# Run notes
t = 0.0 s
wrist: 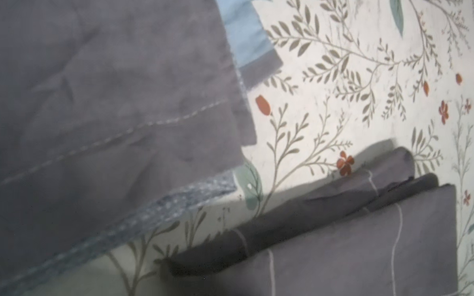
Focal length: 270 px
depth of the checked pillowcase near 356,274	13 centimetres
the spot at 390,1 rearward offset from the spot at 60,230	13 centimetres
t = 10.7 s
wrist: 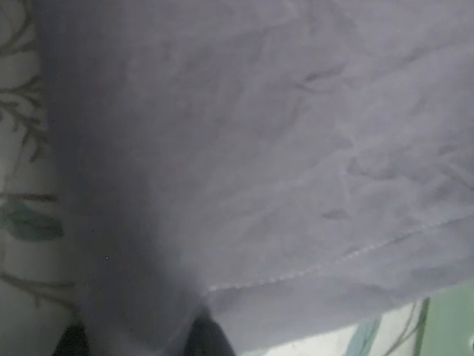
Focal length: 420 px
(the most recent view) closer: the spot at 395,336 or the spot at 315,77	the spot at 315,77
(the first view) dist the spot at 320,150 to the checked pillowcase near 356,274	6 centimetres
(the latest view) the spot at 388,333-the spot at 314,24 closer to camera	the spot at 314,24
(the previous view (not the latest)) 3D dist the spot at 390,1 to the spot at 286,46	10 centimetres
